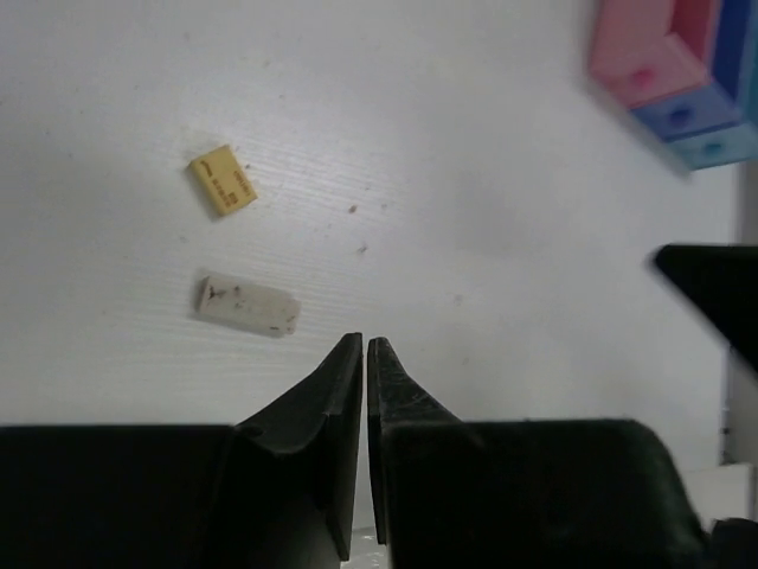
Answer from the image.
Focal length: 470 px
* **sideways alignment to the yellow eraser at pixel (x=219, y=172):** 8 cm to the left.
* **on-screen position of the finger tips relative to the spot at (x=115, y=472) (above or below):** Above.
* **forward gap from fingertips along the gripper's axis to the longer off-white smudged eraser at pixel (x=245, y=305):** 7 cm.
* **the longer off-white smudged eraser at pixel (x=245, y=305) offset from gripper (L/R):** 7 cm to the left.
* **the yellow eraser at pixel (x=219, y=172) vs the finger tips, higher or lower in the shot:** Higher.
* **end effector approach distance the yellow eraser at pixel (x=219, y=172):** 12 cm.
